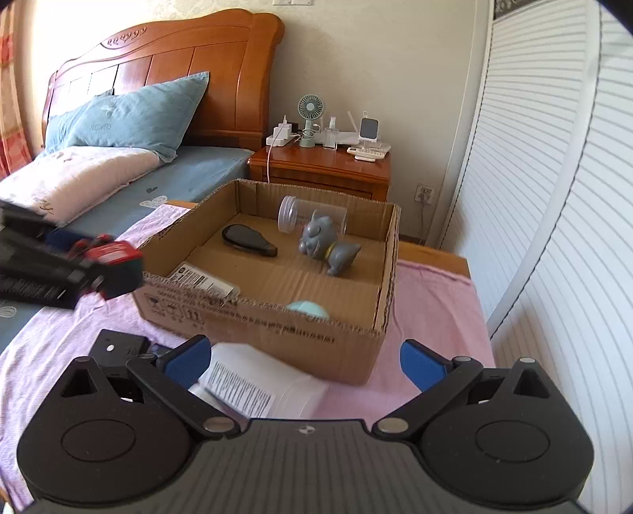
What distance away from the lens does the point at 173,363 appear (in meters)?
0.10

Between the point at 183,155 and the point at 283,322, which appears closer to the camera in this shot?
the point at 283,322

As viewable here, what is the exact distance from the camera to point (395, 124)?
110.1 cm

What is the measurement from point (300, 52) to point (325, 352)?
1.24 metres

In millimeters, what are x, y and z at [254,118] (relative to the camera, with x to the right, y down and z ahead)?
(-200, -596, 1023)

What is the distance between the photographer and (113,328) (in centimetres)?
28.1

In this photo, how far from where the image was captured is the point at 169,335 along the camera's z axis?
0.28 meters

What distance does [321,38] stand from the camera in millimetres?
937

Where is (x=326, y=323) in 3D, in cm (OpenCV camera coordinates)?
(1.4, 3.7, 20.9)

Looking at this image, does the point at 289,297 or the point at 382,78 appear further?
the point at 382,78

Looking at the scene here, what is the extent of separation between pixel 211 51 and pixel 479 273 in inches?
52.00

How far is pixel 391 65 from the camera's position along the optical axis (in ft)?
3.11

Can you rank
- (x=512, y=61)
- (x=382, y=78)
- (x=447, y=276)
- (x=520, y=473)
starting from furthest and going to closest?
(x=382, y=78) > (x=512, y=61) > (x=447, y=276) > (x=520, y=473)

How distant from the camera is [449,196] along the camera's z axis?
3.933 ft

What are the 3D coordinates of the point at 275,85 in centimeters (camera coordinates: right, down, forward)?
(-13.3, -80.1, 108.5)

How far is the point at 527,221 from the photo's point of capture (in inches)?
21.53

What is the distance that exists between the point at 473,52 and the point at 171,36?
130.9 cm

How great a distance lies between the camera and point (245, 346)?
0.24 meters

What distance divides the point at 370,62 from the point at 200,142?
789 millimetres

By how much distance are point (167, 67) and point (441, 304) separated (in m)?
1.40

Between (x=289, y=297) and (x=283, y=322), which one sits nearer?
(x=283, y=322)

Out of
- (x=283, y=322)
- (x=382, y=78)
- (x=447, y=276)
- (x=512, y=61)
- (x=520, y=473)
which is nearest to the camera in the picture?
(x=520, y=473)

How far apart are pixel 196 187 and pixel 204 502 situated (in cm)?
85.9
